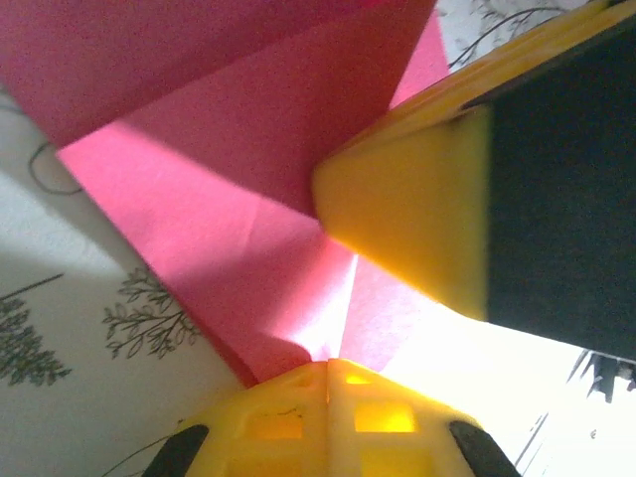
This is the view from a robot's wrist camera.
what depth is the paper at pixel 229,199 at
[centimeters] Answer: About 7.2 cm
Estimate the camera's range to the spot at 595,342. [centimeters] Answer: About 6.2 cm
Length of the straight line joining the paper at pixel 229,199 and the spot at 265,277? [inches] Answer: About 0.7 in
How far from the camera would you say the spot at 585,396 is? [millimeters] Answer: About 276 mm
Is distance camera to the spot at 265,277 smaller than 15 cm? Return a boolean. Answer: True
